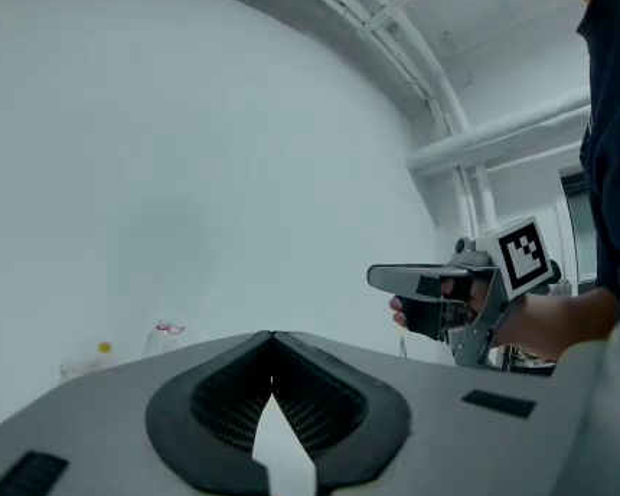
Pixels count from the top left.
Q: Judge whether point (x=436, y=68) lies more than 370cm away from the camera.
A: Yes B: No
A: B
Q: Between point (x=398, y=198) and point (x=436, y=68), how far is it?
A: 133cm B: 625cm C: 288cm D: 1355cm
A: A
Q: How far back from the lens is point (x=369, y=74)?
A: 168cm B: 304cm C: 549cm
A: A
Q: For this image, determine the depth of point (x=159, y=163).
A: 28cm B: 51cm
A: B
Q: Please report the distance between the lens and point (x=410, y=110).
A: 73cm B: 124cm C: 210cm D: 43cm
A: C
Q: Let me know the depth of point (x=270, y=98).
A: 42cm B: 83cm
A: B
Q: Is point (x=398, y=198) nearer to the point the photo was taken from than point (x=163, y=59)?
A: Yes B: No
A: B
